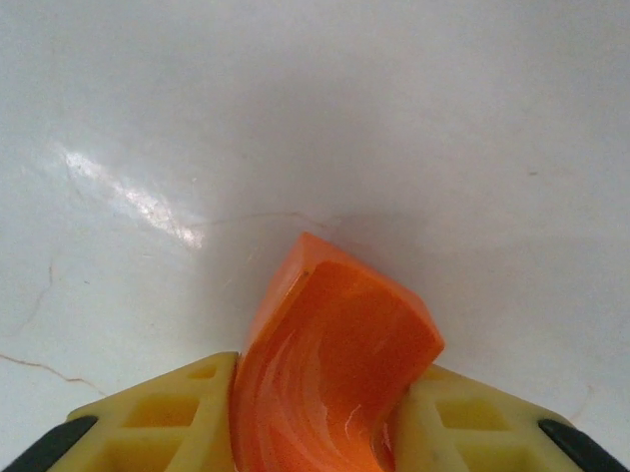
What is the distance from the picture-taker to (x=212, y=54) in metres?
0.08

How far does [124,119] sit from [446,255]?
0.08 meters

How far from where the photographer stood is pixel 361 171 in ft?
0.29

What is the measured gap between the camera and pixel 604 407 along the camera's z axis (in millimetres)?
109

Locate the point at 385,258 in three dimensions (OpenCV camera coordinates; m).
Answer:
(0.017, 0.006, 0.095)

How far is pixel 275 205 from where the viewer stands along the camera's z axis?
0.297 ft

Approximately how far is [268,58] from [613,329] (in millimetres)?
108

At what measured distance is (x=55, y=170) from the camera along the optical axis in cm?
8.8

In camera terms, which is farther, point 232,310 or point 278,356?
point 232,310

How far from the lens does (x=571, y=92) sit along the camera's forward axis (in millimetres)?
83

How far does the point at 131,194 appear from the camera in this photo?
0.294 feet

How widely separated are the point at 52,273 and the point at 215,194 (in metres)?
0.05

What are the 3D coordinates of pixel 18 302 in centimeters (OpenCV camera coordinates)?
(-7.6, 1.7, 9.9)

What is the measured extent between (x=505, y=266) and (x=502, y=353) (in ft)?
0.08

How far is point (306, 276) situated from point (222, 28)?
0.174 feet

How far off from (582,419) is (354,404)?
77mm

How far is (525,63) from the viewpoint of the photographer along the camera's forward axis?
0.08 m

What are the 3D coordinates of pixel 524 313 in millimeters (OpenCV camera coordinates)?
(53, 20, 100)

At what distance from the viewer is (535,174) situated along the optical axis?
0.290 ft

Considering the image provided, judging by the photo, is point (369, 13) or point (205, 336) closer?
point (369, 13)
